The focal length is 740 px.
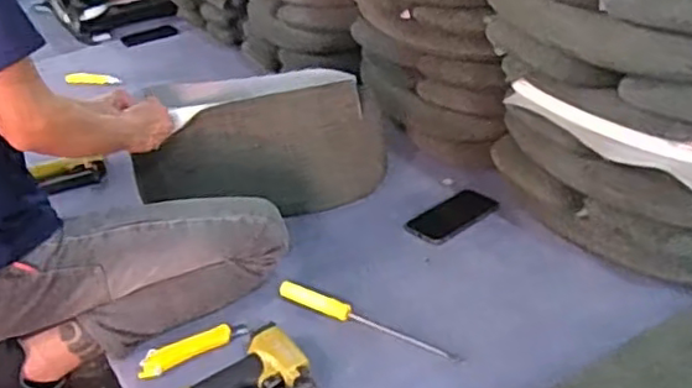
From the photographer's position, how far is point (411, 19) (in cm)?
139.1

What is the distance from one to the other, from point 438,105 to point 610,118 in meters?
0.449

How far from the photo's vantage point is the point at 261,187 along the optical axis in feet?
4.358

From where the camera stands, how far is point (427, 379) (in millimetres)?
969

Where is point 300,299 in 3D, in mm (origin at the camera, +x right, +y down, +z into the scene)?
(-68, 157, 1098)

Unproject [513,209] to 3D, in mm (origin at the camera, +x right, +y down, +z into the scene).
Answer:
(295, 27, 1313)

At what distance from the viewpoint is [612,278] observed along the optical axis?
3.691 feet

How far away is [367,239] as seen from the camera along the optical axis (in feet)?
4.072

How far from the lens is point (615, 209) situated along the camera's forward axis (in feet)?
3.530

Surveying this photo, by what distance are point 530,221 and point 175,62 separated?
125.7 cm

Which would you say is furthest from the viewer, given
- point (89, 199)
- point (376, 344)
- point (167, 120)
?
point (89, 199)

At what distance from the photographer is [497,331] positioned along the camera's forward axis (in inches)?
41.08

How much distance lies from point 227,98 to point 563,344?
678 millimetres

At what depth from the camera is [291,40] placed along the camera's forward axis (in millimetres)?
1735

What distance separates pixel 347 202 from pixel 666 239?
1.793 feet

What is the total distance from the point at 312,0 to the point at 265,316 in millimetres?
816

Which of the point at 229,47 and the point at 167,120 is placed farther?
the point at 229,47

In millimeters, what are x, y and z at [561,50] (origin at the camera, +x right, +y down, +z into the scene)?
(299, -200, 1038)

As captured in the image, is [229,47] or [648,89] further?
[229,47]

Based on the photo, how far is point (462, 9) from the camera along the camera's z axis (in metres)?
1.263

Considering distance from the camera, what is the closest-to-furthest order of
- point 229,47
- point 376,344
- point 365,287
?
point 376,344 < point 365,287 < point 229,47

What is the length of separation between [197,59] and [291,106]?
0.928 metres

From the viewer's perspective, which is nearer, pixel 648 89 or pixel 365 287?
pixel 648 89
